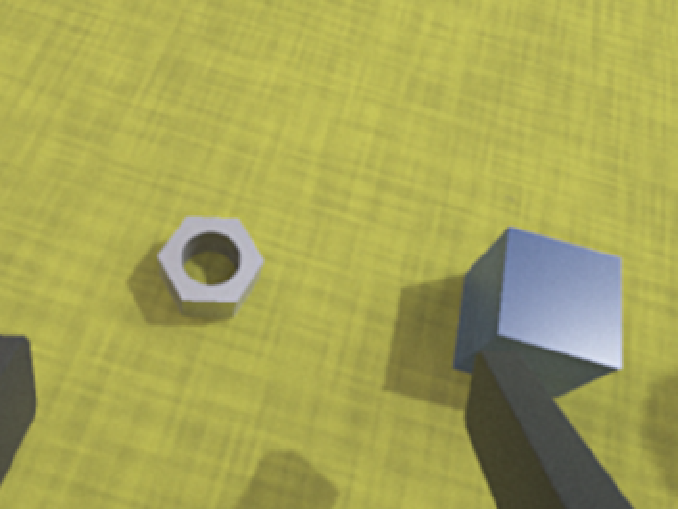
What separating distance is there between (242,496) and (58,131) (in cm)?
9.5

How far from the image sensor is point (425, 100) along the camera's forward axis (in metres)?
0.182

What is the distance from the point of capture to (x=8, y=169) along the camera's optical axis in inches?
5.82

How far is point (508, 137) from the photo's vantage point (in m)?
0.182

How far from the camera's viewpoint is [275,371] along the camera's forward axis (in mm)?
141

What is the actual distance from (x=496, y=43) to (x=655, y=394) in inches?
4.11

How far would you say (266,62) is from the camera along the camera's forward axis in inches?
6.95

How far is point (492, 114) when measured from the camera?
185 mm

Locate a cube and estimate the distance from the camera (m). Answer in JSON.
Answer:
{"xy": [544, 310], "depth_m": 0.133}

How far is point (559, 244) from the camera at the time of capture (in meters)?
0.141

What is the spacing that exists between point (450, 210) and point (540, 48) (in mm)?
66

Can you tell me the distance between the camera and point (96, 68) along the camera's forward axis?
165 millimetres

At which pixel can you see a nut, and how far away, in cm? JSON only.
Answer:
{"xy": [219, 242], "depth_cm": 14.5}

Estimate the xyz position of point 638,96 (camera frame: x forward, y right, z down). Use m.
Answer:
(0.199, 0.086, -0.045)

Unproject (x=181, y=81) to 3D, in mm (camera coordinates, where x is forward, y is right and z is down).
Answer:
(168, -41, -45)

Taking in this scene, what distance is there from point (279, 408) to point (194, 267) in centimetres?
3.6
